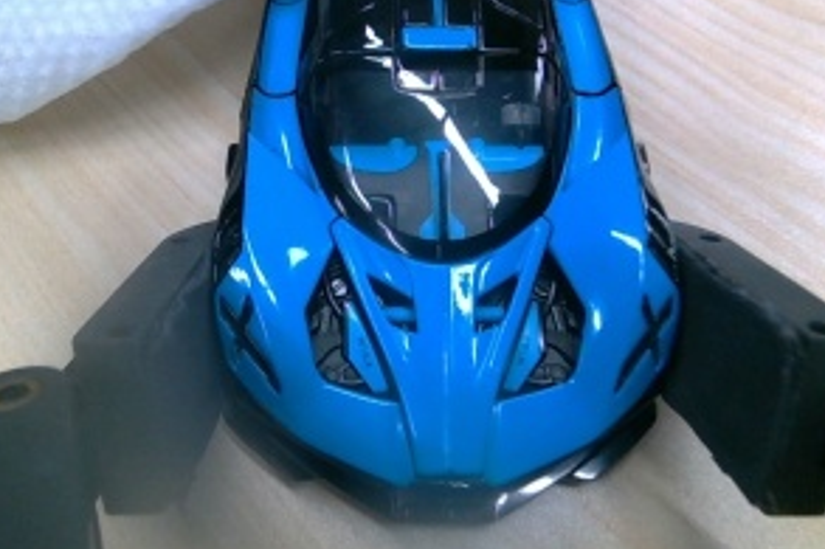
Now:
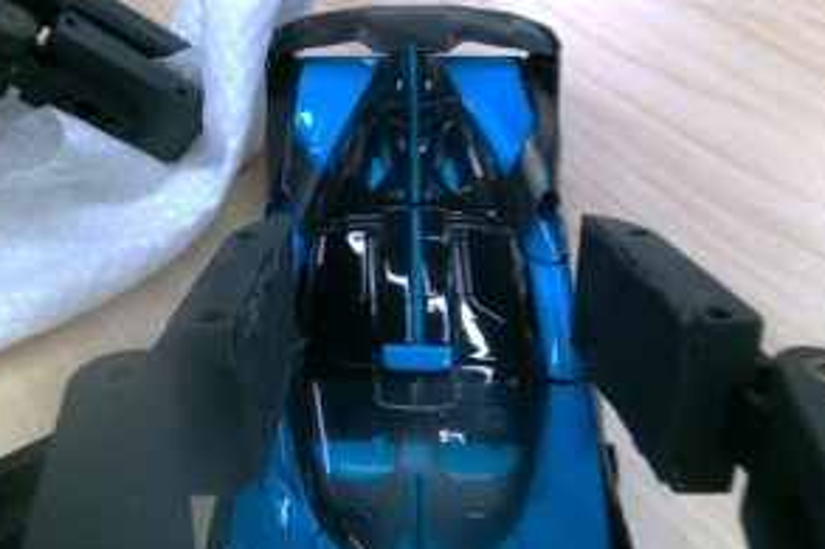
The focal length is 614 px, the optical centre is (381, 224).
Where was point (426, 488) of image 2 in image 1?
[449, 169]
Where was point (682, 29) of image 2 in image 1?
out of view
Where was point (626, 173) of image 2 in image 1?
out of view
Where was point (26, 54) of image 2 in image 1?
out of view
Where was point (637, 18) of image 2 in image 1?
out of view
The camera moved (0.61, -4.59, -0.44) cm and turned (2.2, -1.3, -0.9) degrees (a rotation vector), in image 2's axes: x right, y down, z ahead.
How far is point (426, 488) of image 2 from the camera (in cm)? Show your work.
Same point in image 1: (449, 169)
Lens distortion: small
Without the rotation = (449, 169) rotated by (-2.2, 1.3, 0.9) degrees = (464, 194)
Disparity in y = 194 - 488 = -294 px
Pixels from centre = 194 - 224 = -30 px
Depth = (focal length * move down - pixels from centre * move ahead) / disparity = (614 * (-4.59) - (-30) * (-0.44)) / (-294) = (-2818.26 - 13.2) / (-294) = -2831.46 / (-294) = 9.6 cm
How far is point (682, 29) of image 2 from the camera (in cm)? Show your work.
Same point in image 1: out of view, so can't triangulate
Depth ≈ 19.1 cm
